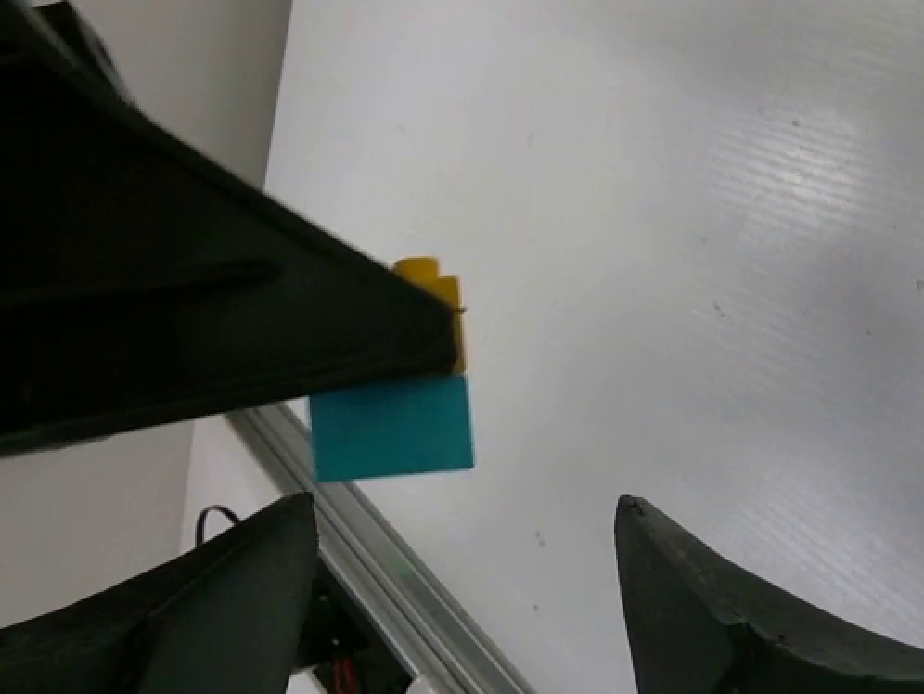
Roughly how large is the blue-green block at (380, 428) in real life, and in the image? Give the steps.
Real size ≈ 3.1 cm
Opposite edges: (313, 435), (470, 421)
Size in pixels = √((470 − 313)² + (435 − 421)²) = 158 px
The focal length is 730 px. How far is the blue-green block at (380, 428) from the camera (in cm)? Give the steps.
Depth = focal length × real size / size in pixels = 730 × 3.1 / 158 = 14.3 cm
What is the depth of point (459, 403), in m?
0.14
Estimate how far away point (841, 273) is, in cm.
26.7
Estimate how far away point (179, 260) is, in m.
0.13
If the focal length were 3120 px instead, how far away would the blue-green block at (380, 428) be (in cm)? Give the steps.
Depth = focal length × real size / size in pixels = 3120 × 3.1 / 158 = 61.2 cm
